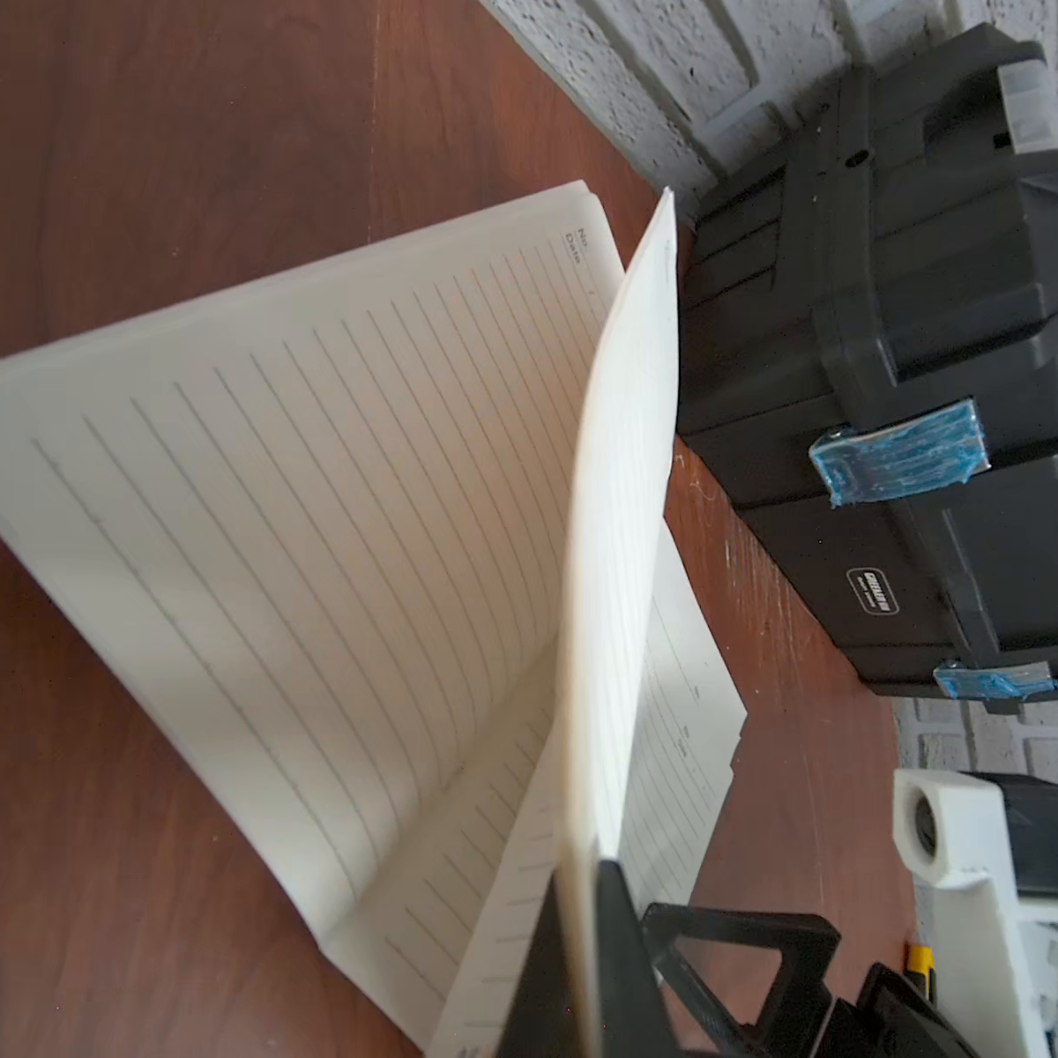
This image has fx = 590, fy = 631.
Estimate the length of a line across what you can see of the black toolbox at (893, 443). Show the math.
Actual size ≈ 41.1 cm
Edge pixels: (859, 70), (917, 695)
Size in pixels = √((917 − 859)² + (695 − 70)²) = 628 px
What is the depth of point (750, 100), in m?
0.347
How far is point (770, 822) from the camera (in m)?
0.354
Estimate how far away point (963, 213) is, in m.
0.233
